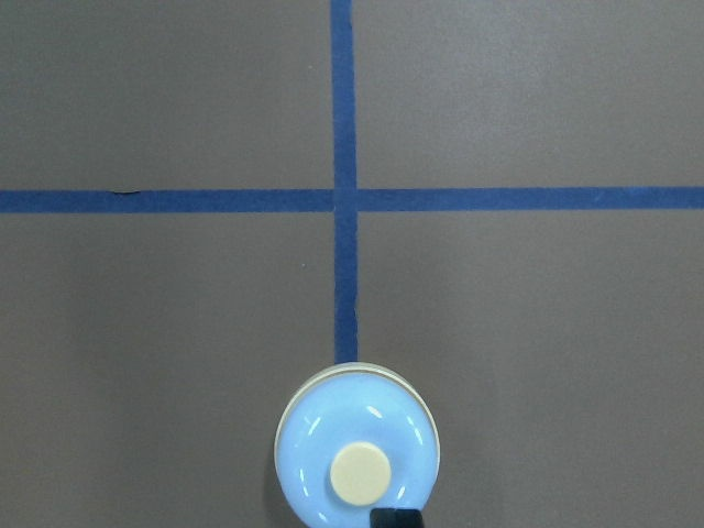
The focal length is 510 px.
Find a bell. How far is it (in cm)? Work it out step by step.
Pixel: (358, 453)
Edges: (274, 444), (438, 444)
Size in the image = 438 - 274 = 164 px
True size: about 5.9 cm
Distance = focal length * true size / size in the image = 510 * 5.9 / 164 = 18.3 cm
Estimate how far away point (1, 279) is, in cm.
21.2
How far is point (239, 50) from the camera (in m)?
0.221
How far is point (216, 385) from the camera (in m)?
0.208
